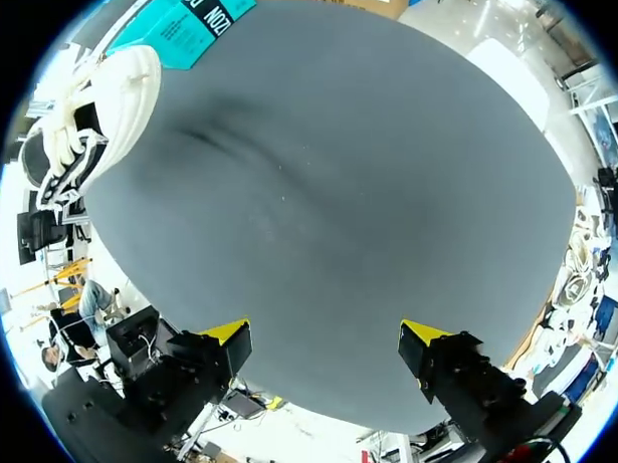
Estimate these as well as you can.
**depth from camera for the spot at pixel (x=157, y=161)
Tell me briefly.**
From the viewpoint of this photo, the spot at pixel (x=157, y=161) is 29.5cm away.

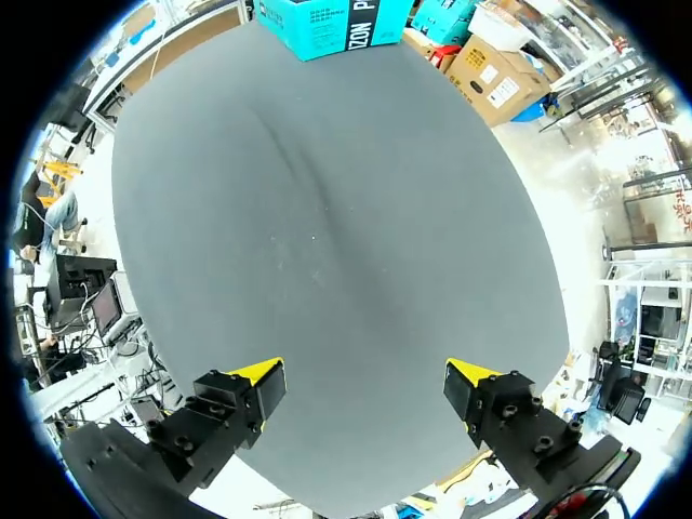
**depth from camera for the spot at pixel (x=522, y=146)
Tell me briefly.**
From the viewpoint of this photo, the spot at pixel (x=522, y=146) is 123.6cm away.

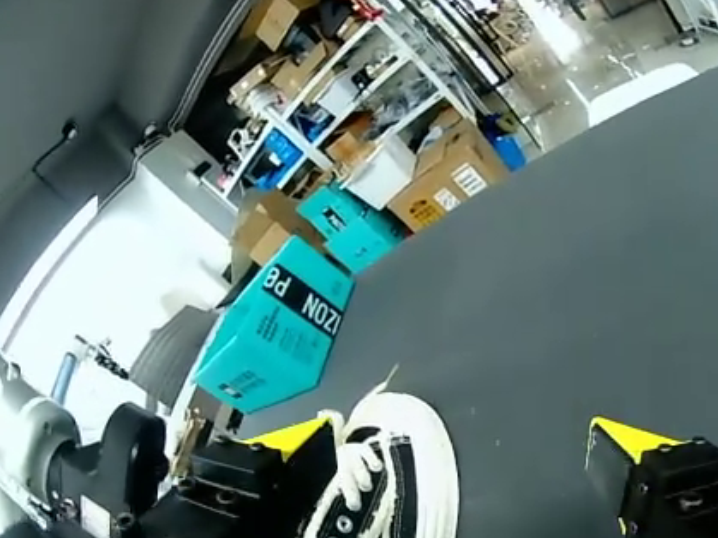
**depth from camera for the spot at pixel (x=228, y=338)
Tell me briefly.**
From the viewpoint of this photo, the spot at pixel (x=228, y=338) is 82.1cm away.

